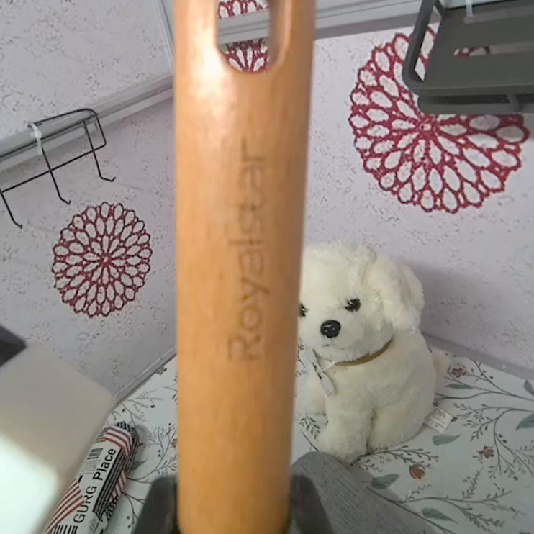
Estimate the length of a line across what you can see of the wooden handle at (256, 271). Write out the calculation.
Actual size ≈ 1.7 cm
Endpoints: (178, 270), (299, 272)
Size in pixels = √((299 - 178)² + (272 - 270)²) = 121 px
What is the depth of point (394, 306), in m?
0.465
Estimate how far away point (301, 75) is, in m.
0.063
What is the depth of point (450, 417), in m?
0.557
